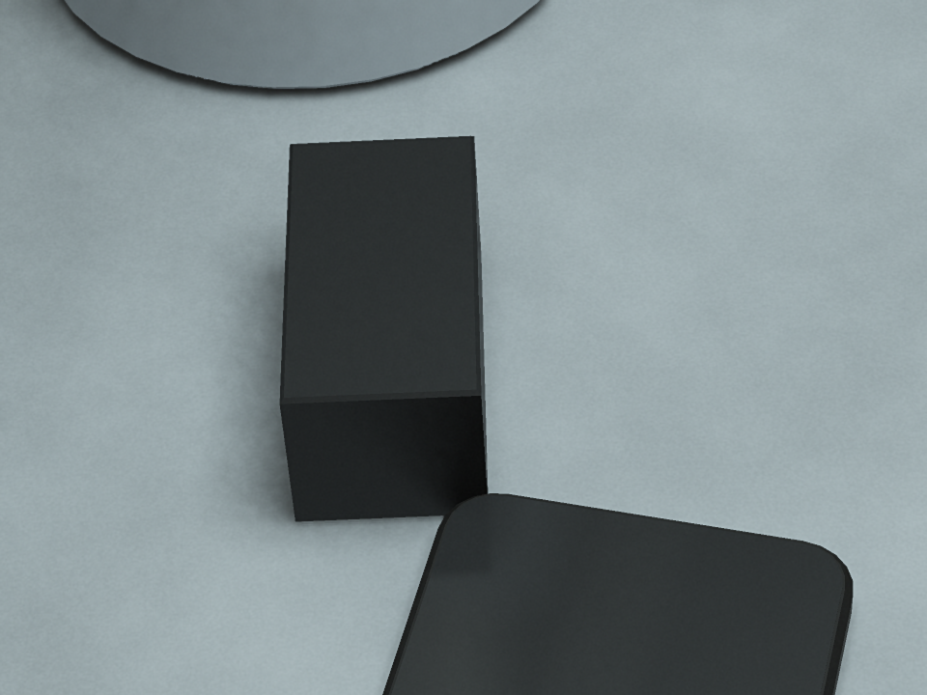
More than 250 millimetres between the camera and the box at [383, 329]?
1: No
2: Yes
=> 2: Yes
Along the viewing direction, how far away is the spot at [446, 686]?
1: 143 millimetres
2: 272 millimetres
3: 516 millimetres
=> 3: 516 millimetres
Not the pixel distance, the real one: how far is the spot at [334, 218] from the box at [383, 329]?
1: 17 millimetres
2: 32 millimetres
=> 2: 32 millimetres
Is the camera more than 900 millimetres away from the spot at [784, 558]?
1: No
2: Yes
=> 1: No
